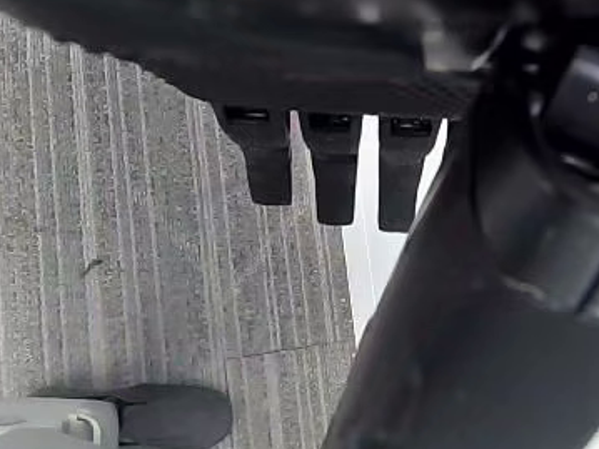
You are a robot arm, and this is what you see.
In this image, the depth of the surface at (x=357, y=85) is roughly 83 millimetres.
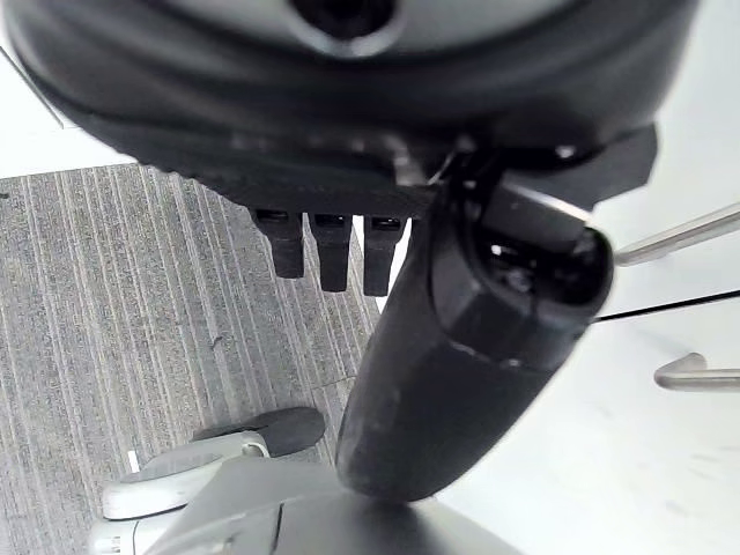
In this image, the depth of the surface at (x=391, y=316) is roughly 61 millimetres.
